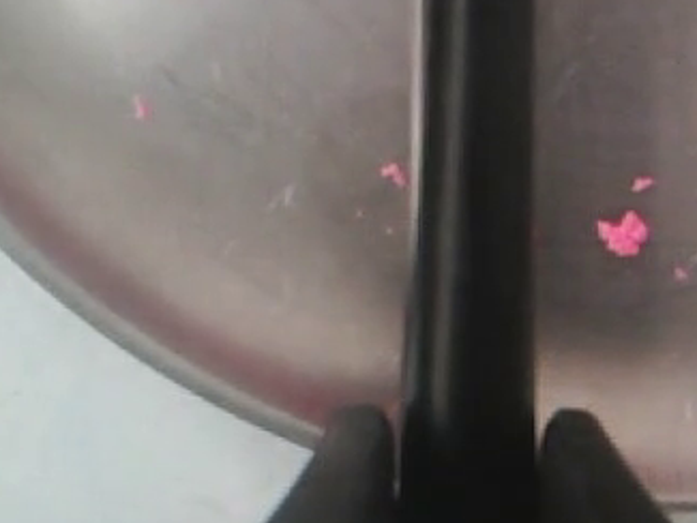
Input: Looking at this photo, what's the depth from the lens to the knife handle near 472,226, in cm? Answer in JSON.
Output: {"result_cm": 12.5}
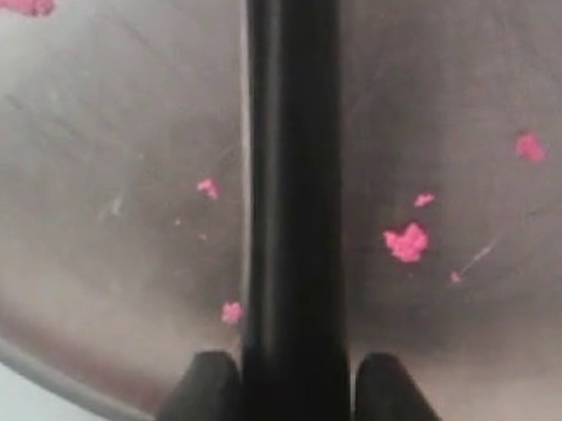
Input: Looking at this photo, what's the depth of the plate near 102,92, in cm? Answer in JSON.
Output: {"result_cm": 13.3}
